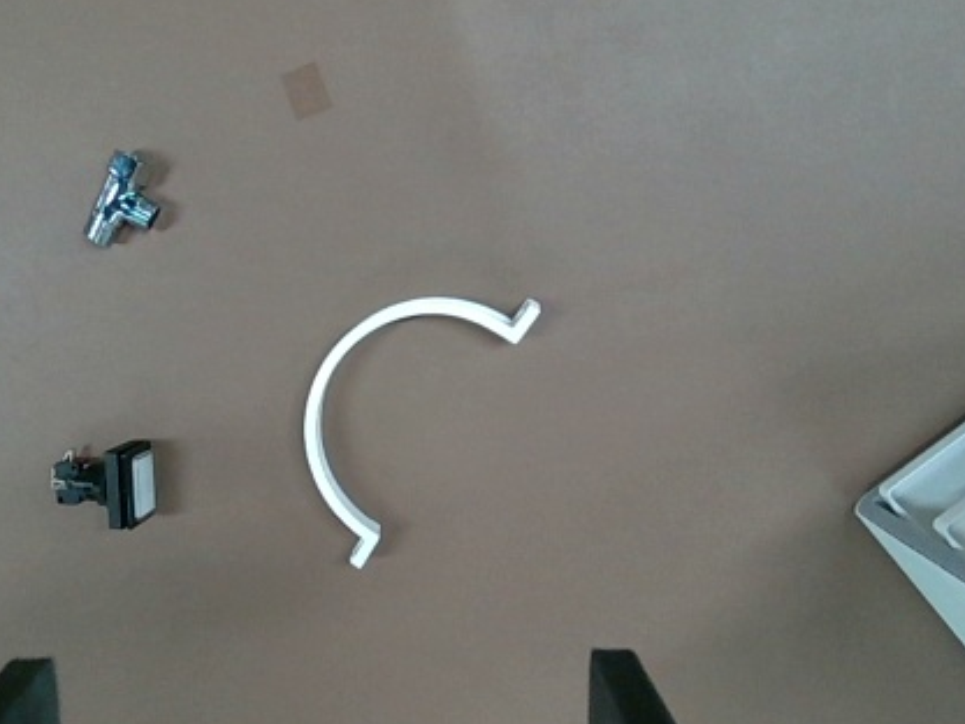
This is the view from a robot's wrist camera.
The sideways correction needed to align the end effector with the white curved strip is 41 mm to the right.
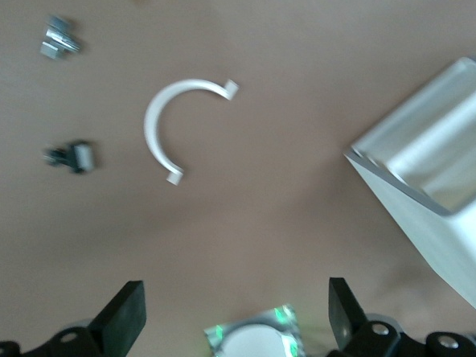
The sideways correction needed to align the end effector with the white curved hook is 118 mm to the left.
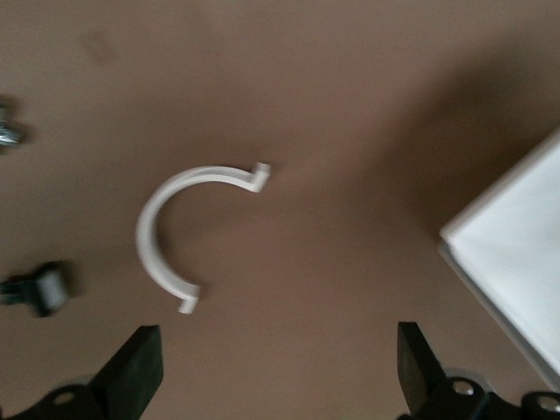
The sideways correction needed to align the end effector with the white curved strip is 47 mm to the left.
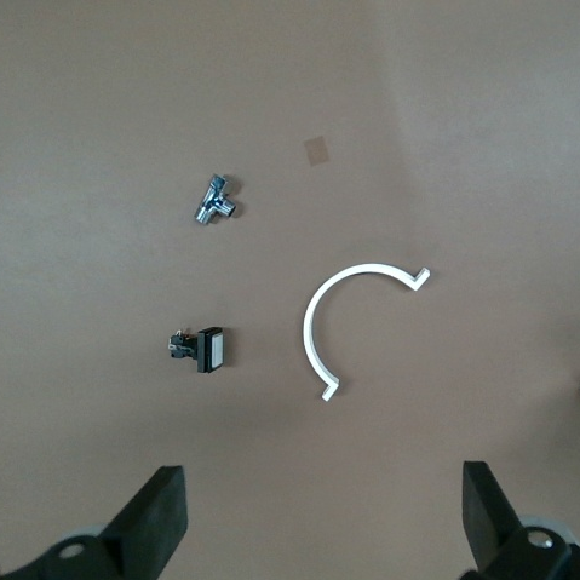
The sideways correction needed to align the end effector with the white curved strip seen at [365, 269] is 20 mm to the right.
